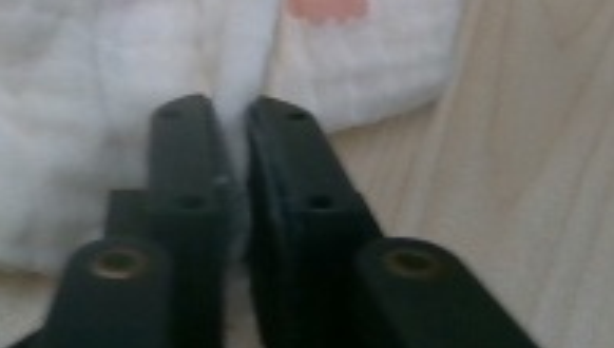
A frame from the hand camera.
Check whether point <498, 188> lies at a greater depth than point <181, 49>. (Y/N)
Y
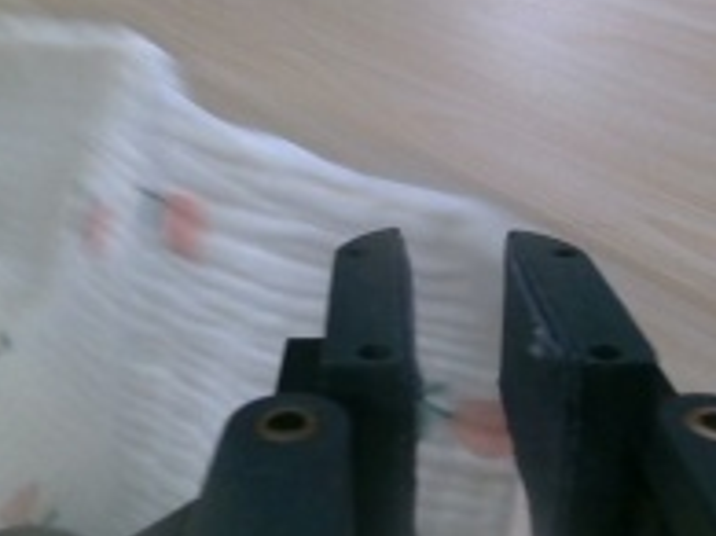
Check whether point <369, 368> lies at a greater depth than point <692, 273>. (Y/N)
N
